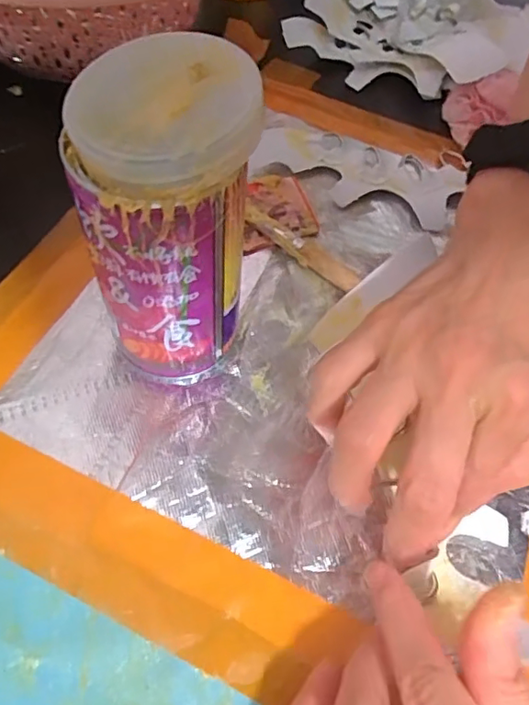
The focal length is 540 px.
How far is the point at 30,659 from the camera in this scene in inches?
8.15

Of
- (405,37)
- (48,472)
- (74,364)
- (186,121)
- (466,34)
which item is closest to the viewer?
(186,121)

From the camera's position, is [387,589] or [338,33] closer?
[387,589]

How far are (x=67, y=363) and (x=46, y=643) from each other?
0.120m

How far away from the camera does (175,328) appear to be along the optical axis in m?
0.235

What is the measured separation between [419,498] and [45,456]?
0.518 feet

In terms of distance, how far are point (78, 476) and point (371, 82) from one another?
1.218 ft

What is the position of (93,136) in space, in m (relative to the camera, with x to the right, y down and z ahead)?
(-0.056, -0.070, 0.171)

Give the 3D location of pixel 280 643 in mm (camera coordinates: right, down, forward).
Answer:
(6, 110, 216)

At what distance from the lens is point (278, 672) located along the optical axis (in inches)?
8.29

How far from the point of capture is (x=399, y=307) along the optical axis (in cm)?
22.8

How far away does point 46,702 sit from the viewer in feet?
0.659

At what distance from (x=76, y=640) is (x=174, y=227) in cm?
15.8

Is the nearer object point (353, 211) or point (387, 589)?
point (387, 589)

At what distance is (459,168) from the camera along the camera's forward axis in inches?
14.86

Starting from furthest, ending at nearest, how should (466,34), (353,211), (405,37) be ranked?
1. (405,37)
2. (466,34)
3. (353,211)

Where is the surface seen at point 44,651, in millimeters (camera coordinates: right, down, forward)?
(-81, 109, 209)

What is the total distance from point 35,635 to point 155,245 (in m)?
0.152

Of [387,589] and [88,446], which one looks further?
[88,446]

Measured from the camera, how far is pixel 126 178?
0.554 feet

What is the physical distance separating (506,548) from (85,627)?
0.175m

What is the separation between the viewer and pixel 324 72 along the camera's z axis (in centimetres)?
43.1

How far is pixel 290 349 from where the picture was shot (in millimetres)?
291
